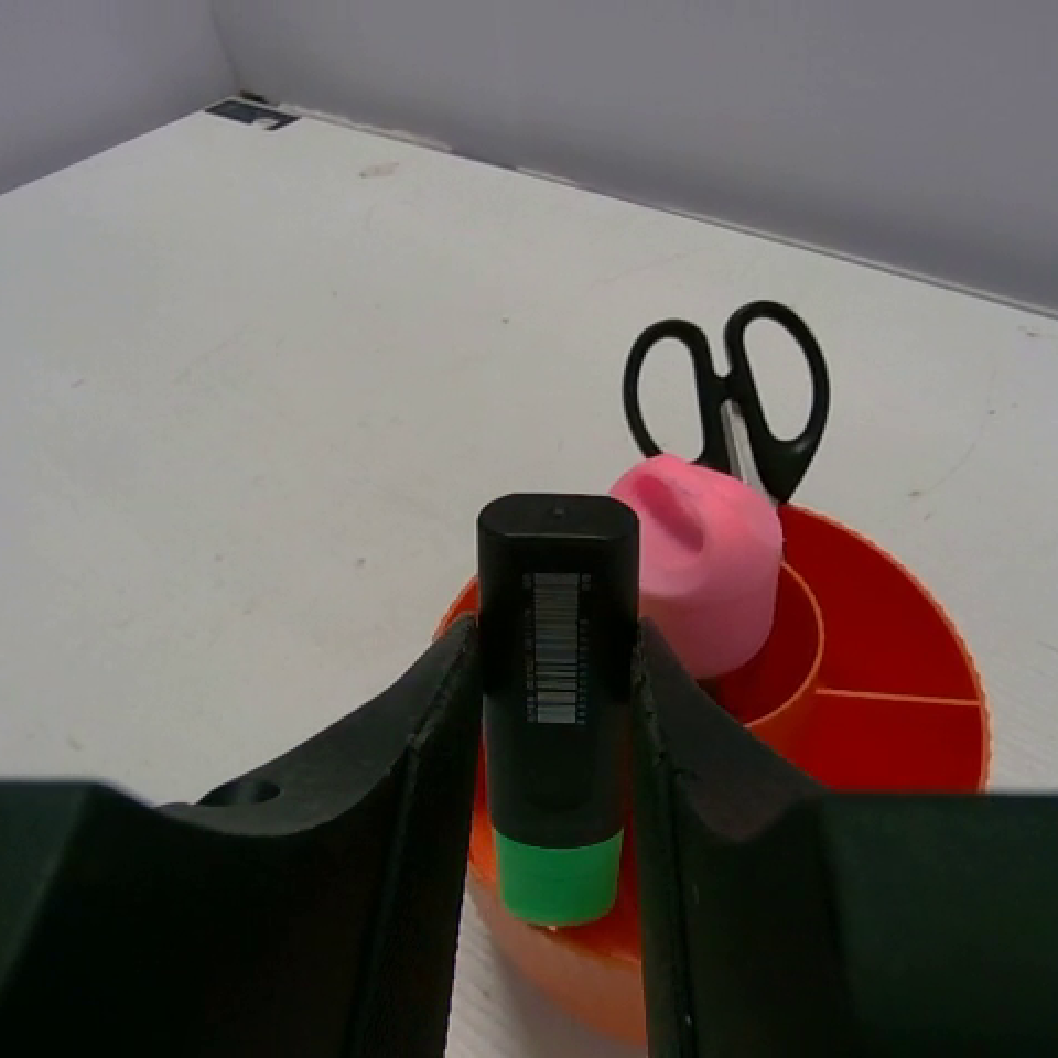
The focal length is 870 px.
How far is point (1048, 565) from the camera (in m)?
0.368
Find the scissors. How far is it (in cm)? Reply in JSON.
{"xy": [726, 386], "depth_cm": 26.6}
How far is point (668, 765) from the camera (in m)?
0.087
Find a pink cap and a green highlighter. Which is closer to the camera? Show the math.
Pink cap: pixel (704, 563), depth ~ 17.6 cm
Green highlighter: pixel (554, 640), depth ~ 13.5 cm
Comparison: 13.5 < 17.6
Closer: green highlighter
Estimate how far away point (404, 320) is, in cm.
53.9
